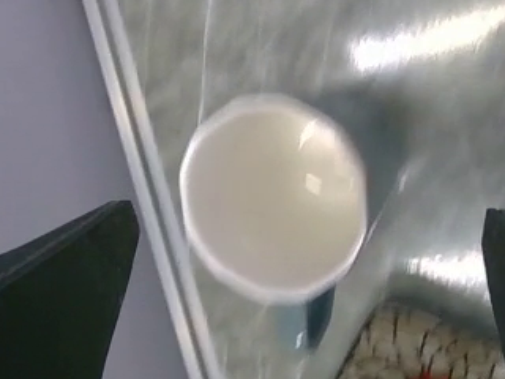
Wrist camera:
Prompt: Does the grey-blue mug lie closer than 33 centimetres to the tips of the claw?
A: No
B: Yes
Response: B

